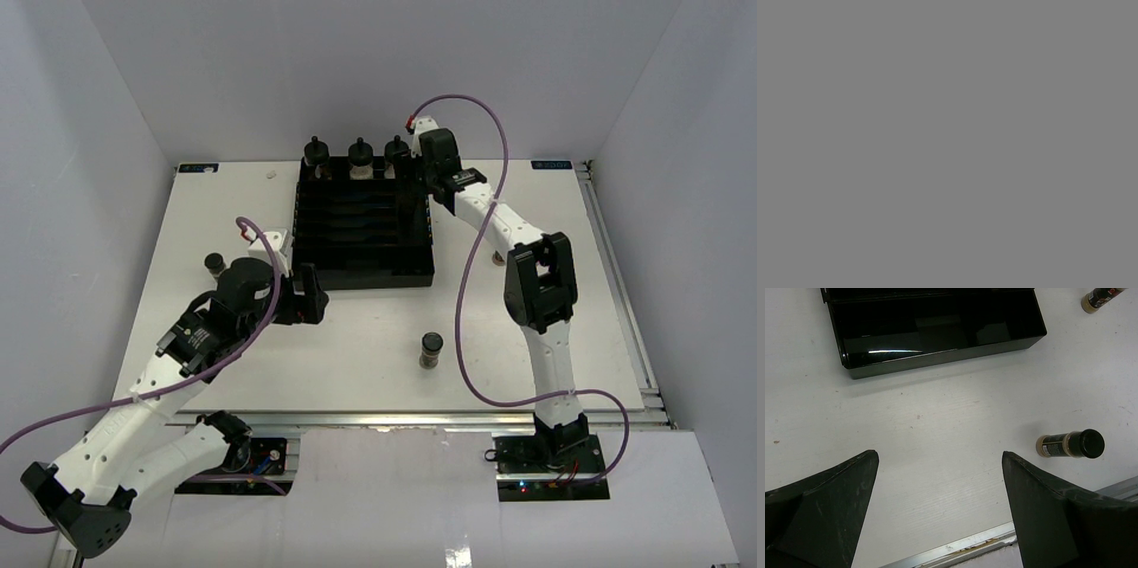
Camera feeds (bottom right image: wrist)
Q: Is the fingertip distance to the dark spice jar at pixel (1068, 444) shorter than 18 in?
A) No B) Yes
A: B) Yes
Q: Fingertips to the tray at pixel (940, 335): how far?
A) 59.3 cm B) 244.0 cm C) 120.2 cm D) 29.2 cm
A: D) 29.2 cm
